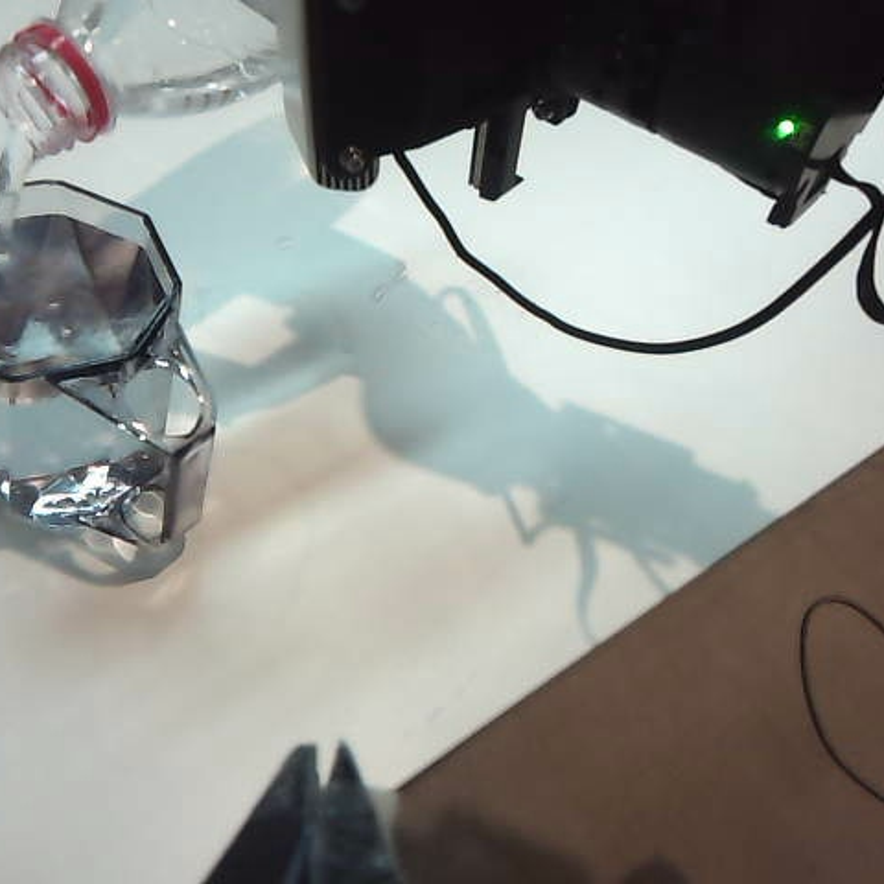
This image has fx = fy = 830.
[request] Check whether the mug located at (41, 378) sits less than 0.3 m away from the jaw tips. If it isn't there, say absent.
[reply] Yes
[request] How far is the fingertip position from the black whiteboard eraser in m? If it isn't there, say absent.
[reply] absent
